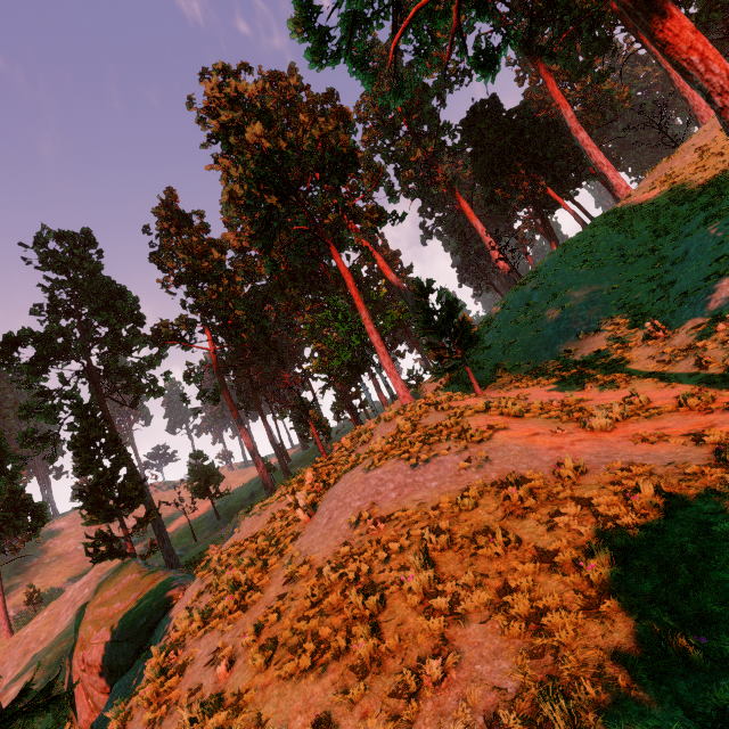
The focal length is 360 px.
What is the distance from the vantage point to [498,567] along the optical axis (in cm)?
503

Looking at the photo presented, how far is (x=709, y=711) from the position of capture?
2.72 m

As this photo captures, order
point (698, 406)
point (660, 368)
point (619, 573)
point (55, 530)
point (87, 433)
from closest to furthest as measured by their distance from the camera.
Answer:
point (619, 573)
point (698, 406)
point (660, 368)
point (87, 433)
point (55, 530)

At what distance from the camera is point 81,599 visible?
39.8 metres

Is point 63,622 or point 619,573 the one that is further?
point 63,622

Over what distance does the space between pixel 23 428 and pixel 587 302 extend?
105145 mm

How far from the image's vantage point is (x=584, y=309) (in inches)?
730

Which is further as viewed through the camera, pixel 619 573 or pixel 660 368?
pixel 660 368

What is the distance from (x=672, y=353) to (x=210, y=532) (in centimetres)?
4586

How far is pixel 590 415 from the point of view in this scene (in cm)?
965

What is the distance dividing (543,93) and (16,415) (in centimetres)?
11460

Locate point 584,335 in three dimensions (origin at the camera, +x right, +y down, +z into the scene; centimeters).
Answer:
(1050, -138, 1736)

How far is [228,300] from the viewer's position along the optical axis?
3123cm

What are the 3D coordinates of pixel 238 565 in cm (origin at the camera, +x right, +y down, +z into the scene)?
(-332, 530, 961)

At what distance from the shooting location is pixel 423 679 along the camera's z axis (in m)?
4.11

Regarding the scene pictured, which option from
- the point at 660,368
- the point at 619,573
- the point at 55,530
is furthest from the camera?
the point at 55,530

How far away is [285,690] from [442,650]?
93.4 inches

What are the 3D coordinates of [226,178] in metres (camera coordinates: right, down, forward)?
(-8.36, -11.26, 22.03)

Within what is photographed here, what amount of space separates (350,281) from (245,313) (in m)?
15.3

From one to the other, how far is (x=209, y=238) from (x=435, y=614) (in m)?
36.4

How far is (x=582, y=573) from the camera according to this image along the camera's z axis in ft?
14.1

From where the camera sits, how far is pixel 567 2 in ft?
105
